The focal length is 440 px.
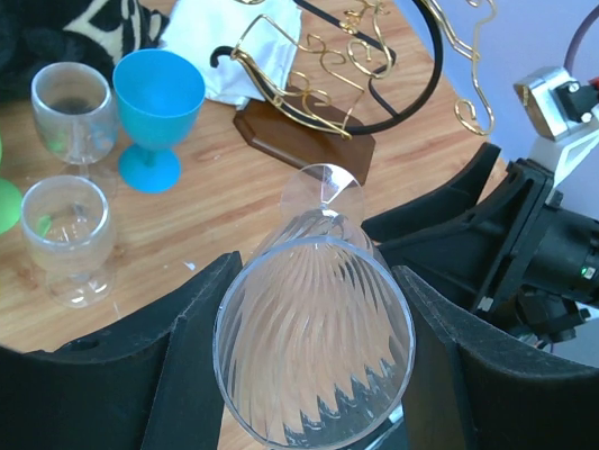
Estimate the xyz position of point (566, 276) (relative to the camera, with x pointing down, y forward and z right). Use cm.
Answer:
(3.1, 26.1, 16.4)

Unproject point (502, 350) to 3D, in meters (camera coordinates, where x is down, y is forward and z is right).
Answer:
(0.022, 0.076, 0.036)

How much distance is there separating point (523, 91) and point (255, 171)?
0.414 metres

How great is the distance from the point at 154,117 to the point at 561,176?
13.23 inches

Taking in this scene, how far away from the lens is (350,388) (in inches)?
4.92

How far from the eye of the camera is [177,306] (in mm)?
100

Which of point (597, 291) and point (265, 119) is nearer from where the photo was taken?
point (597, 291)

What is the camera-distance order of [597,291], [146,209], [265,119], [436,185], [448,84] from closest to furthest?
[597,291] → [146,209] → [265,119] → [436,185] → [448,84]

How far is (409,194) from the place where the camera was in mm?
703

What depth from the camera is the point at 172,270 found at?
52.4cm

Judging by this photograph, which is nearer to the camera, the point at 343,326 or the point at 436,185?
the point at 343,326

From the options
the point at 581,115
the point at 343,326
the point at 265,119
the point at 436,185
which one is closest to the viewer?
the point at 343,326

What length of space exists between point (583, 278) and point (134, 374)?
0.278 meters

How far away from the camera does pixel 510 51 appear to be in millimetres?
798

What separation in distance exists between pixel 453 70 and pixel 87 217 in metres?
0.793

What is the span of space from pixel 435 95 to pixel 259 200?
44.5 centimetres

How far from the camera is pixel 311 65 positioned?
0.739 meters

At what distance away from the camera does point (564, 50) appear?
0.722 meters

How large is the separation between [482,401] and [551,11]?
0.863 m

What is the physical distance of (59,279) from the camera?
47.8 centimetres

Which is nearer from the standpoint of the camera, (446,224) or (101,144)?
(446,224)

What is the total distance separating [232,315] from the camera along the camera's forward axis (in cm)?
12.0

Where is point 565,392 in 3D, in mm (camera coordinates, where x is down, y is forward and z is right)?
(17, 44, 27)
